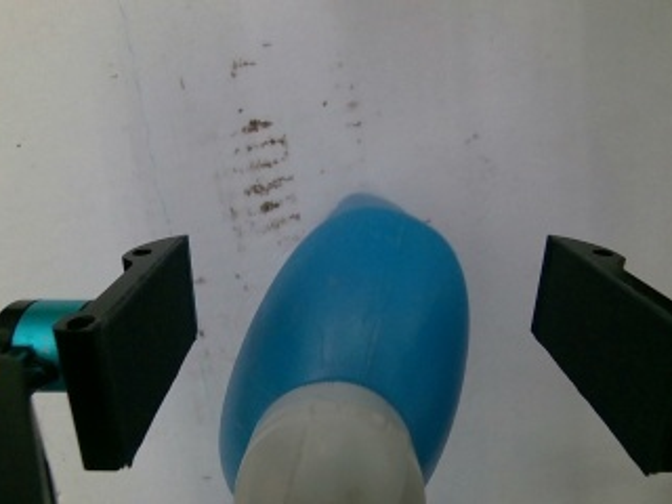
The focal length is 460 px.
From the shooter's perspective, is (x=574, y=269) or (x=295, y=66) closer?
(x=574, y=269)

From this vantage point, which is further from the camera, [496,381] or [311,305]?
[496,381]

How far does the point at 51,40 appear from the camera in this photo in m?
0.251

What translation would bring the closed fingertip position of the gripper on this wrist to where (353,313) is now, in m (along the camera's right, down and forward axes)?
(-0.003, 0.006, -0.017)

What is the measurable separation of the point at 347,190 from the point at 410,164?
0.122 ft

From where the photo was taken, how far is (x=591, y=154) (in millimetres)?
249

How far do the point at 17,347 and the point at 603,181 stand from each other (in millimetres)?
271

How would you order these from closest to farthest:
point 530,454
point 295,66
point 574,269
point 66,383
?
point 66,383 → point 574,269 → point 295,66 → point 530,454

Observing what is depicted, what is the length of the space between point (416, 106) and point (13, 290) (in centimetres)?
26.2

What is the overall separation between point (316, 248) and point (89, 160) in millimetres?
210

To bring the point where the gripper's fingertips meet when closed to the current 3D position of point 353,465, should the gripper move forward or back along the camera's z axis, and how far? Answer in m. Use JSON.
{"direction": "back", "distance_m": 0.040}

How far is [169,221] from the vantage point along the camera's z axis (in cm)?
26.2

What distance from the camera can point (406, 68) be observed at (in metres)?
0.247

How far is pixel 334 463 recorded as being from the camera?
74mm

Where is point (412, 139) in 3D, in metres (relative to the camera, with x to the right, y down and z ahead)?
(0.042, -0.062, 0.251)

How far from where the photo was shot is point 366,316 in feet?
0.318

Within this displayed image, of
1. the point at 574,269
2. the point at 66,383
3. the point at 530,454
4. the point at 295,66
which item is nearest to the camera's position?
the point at 66,383

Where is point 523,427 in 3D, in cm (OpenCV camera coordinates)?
(11.1, 10.4, 27.0)

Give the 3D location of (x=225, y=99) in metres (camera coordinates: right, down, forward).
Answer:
(-0.061, -0.085, 0.252)

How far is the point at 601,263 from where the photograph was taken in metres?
0.091

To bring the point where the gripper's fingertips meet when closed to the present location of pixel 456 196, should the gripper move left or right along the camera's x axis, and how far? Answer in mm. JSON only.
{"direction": "right", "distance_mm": 60}

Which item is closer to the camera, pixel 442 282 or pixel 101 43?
pixel 442 282

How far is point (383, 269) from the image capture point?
10.3 cm

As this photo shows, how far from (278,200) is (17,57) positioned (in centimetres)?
16.9

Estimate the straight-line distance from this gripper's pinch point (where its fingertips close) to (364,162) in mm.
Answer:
151

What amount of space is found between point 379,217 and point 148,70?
8.00 inches

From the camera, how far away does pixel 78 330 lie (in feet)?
0.222
